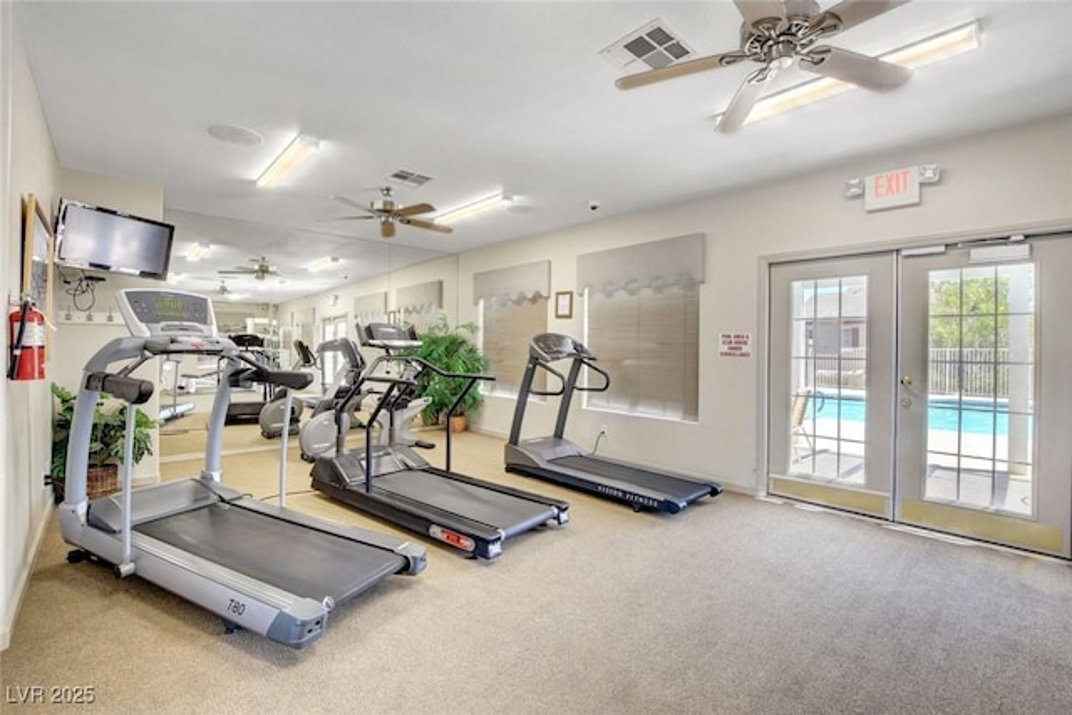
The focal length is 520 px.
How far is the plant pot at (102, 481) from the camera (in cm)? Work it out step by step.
Edges: (103, 464), (102, 496)
Physical size ≈ 24.9 cm
Size in the image = √((103 − 102)² + (496 − 464)²) = 32 px
Depth = focal length × physical size / size in the image = 520 × 24.9 / 32 = 404.6 cm
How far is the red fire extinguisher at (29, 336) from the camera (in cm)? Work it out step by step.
Edges: (27, 300), (25, 381)
Physical size ≈ 36.1 cm
Size in the image = √((27 − 25)² + (381 − 300)²) = 81 px
Depth = focal length × physical size / size in the image = 520 × 36.1 / 81 = 231.8 cm
